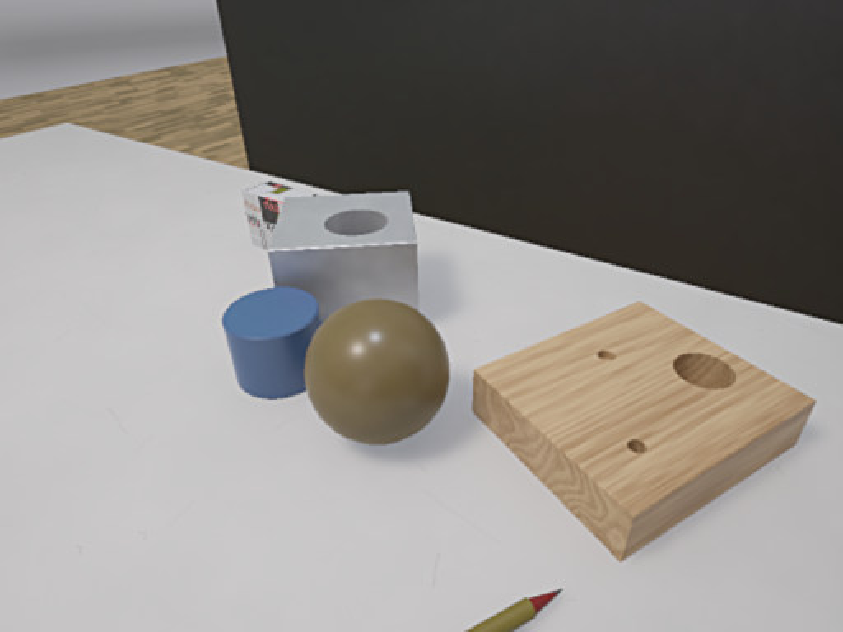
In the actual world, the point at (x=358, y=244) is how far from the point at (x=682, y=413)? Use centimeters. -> about 18.0 cm
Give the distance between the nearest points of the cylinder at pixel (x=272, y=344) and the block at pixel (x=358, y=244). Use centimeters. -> about 0.5 cm
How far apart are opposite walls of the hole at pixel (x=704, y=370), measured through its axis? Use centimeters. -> about 2.7 cm
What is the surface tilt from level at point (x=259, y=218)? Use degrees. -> about 90°
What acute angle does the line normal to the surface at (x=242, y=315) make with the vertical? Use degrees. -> about 0°
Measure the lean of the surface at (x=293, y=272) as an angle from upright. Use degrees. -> about 0°
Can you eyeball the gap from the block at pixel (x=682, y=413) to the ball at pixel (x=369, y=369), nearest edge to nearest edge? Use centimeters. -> about 1.2 cm
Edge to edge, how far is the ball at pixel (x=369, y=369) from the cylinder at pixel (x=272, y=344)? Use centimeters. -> about 1.4 cm
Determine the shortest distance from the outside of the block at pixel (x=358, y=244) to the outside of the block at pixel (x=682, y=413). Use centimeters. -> about 7.4 cm
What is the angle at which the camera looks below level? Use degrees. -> about 34°
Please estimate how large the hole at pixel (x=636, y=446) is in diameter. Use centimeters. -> about 0.7 cm
